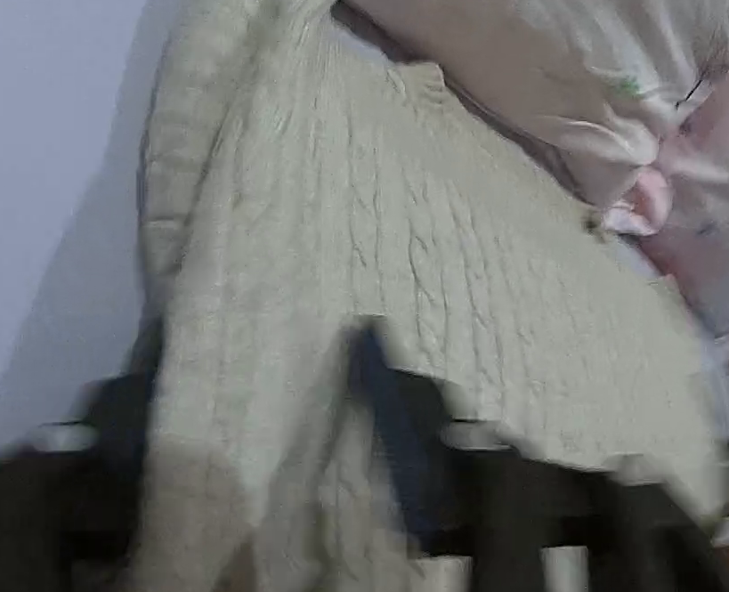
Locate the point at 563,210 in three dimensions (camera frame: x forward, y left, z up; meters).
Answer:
(0.331, -0.127, 0.049)

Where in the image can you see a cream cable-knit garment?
[363,241]

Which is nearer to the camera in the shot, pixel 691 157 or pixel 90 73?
pixel 90 73

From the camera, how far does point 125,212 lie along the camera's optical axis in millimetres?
117

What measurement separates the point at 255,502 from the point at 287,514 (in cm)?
1.0

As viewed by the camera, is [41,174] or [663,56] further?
[663,56]

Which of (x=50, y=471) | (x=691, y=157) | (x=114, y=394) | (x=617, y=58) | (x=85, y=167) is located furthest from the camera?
(x=691, y=157)

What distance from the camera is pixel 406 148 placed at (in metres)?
0.202

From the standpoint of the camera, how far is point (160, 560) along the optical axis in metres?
0.075

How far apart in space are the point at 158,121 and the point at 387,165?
0.084 metres

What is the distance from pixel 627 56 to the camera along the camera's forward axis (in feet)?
0.925

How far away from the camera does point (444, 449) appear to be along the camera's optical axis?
0.282 feet

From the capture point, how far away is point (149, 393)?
0.087m

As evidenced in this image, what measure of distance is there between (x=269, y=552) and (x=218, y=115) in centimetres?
10.0

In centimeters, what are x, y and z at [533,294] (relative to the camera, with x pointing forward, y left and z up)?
(23.1, -7.3, -0.1)

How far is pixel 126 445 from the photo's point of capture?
76mm

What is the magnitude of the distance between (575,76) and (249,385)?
0.273m

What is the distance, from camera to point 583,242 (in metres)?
0.331
